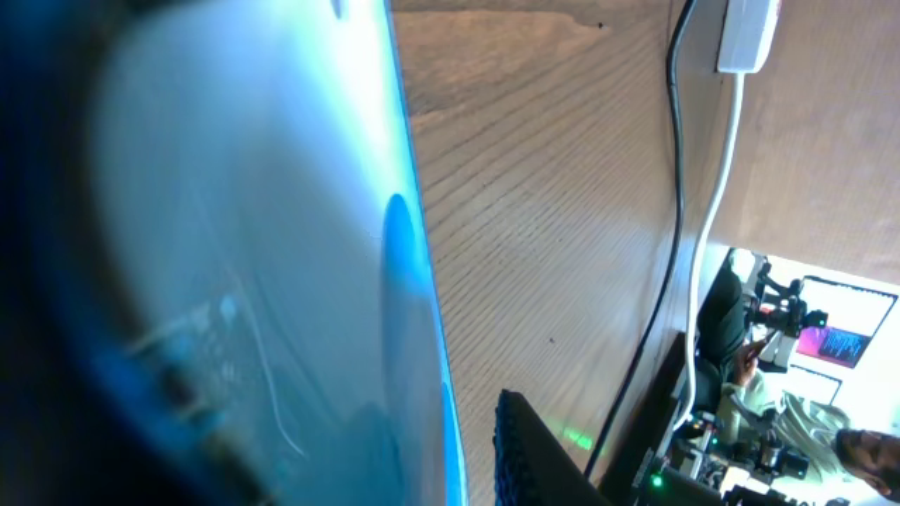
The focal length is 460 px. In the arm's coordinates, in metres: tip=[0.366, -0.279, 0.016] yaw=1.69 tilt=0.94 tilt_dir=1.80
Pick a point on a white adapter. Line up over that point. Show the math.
White adapter: at (748, 47)
Spot straight below the gripper: (367, 372)
Error right in the image ≈ 0.328 m
Error up in the image ≈ 0.088 m
Image right, in the arm's axes = (cos(yaw), sin(yaw)) = (cos(1.69), sin(1.69)) = (-0.119, 0.993)
Image up, in the arm's axes = (-sin(yaw), cos(yaw)) = (-0.993, -0.119)
Move = error right * image right + error up * image up = 0.328 * (-0.119, 0.993) + 0.088 * (-0.993, -0.119) = (-0.126, 0.315) m
Goal = tip + move = (0.366, -0.279) + (-0.126, 0.315) = (0.240, 0.036) m
Distance to move = sqrt((-0.126)^2 + 0.315^2) = 0.339 m
Already lined up (within 0.02 m)? 0.339 >= 0.02, so no
